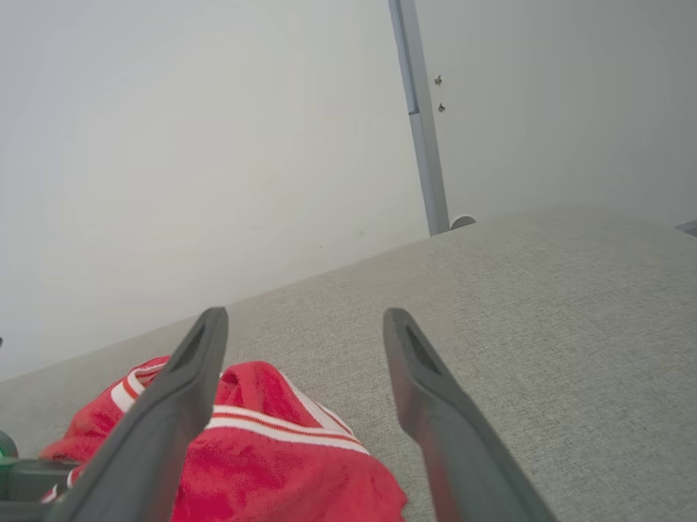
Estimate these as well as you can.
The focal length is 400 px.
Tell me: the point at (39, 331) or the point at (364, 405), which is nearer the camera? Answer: The point at (364, 405)
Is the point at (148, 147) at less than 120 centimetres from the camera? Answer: Yes
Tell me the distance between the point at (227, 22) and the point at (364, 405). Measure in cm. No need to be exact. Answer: About 47 centimetres
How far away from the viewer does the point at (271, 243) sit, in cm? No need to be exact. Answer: About 59 centimetres
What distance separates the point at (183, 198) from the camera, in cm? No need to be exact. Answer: About 53 centimetres
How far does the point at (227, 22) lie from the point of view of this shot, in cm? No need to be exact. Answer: About 47 centimetres
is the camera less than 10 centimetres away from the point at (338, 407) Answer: No
